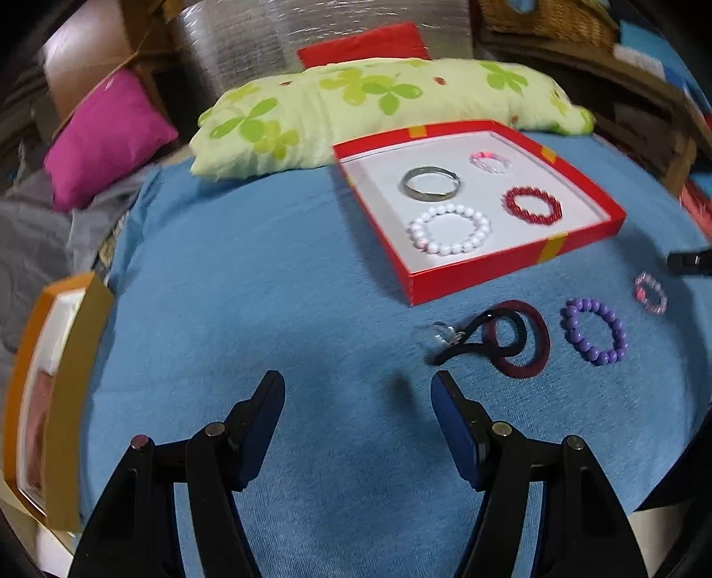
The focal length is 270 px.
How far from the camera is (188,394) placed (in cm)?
17.6

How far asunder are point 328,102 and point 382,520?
1.544 feet

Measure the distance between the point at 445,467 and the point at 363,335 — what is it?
9.9 centimetres

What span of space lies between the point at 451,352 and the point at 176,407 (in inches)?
8.19

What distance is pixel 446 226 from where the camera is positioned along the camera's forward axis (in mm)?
223

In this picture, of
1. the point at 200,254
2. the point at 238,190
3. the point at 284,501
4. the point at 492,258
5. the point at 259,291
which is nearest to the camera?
the point at 284,501

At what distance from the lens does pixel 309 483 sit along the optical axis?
13.1 centimetres

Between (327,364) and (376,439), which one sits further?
(327,364)

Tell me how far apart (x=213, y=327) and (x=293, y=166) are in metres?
0.271

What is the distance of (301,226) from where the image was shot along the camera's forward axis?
0.272 metres

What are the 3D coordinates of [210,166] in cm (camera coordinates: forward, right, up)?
(32.4, -21.5, 20.4)

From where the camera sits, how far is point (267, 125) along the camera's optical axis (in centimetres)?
31.3

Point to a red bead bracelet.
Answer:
(532, 206)

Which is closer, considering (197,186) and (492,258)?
(492,258)

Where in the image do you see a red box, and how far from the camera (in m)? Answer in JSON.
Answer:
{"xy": [511, 266], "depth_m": 0.178}

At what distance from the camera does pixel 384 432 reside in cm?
14.2

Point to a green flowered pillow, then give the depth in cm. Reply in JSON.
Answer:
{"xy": [378, 102], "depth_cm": 32.1}

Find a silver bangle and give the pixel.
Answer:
(430, 183)

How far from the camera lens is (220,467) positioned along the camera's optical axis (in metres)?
0.060

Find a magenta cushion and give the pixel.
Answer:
(107, 134)

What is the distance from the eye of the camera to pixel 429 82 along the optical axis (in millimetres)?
312

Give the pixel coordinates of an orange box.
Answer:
[54,391]

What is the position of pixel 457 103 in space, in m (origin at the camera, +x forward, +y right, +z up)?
(0.319, 0.159, 0.316)
